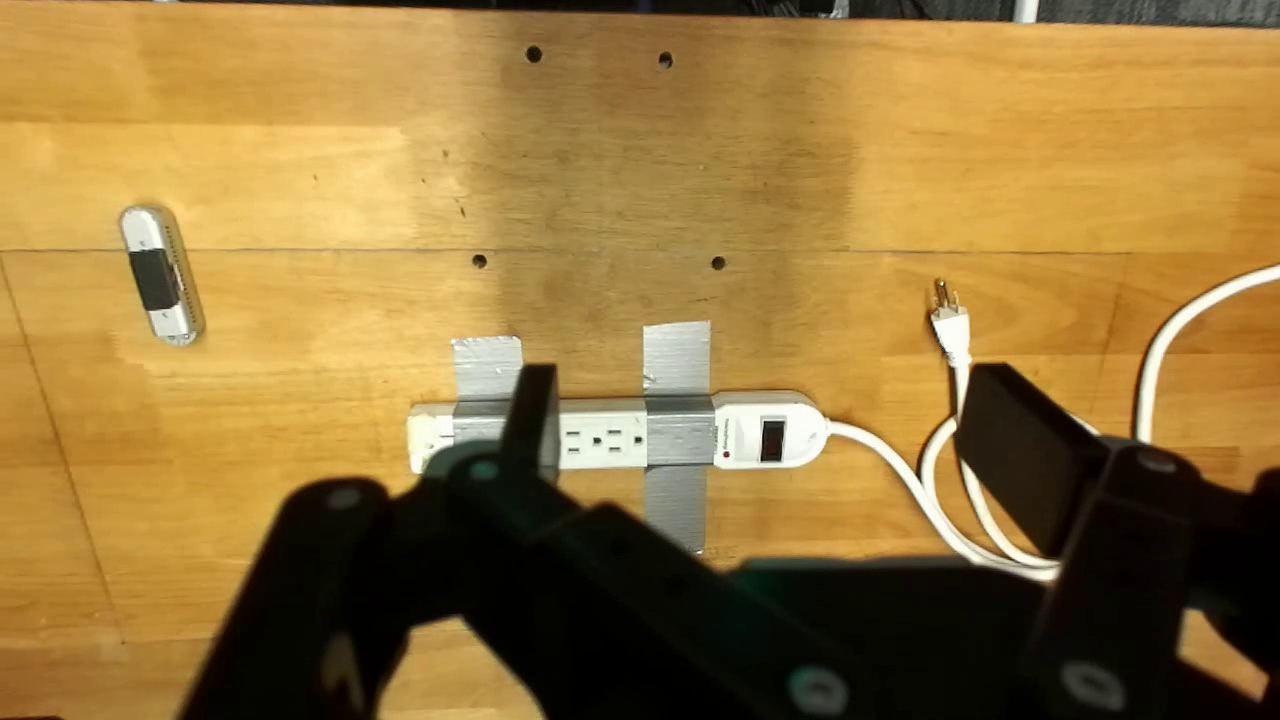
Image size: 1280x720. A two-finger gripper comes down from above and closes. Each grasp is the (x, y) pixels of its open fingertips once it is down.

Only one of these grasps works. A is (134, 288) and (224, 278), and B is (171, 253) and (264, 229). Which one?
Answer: A

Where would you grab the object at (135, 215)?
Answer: [[126, 274], [226, 267]]

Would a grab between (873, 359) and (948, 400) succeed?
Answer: No

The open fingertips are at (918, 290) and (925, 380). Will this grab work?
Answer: No

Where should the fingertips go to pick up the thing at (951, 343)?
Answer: [[914, 337], [971, 327]]

